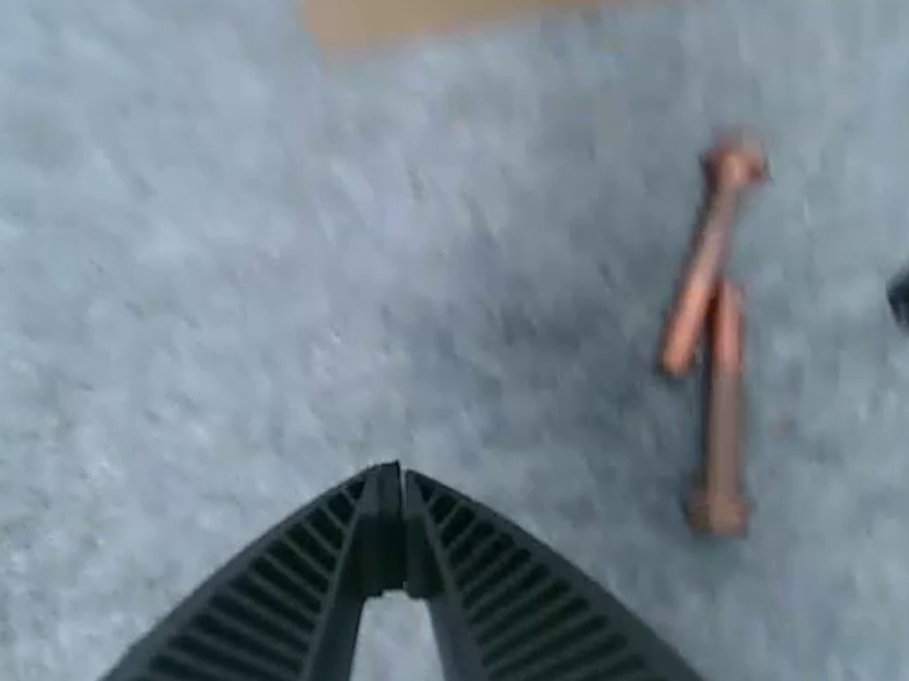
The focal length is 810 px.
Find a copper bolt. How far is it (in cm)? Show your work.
Pixel: (736, 165)
Edge pixels: (661, 352), (746, 139)
Apparent size = sqrt((746 - 661)^2 + (352 - 139)^2) = 229 px
Actual size: about 6.7 cm
Depth = focal length * actual size / apparent size = 810 * 6.7 / 229 = 23.7 cm
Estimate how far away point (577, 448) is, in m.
0.235
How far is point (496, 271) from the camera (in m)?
0.246
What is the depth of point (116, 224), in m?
0.247
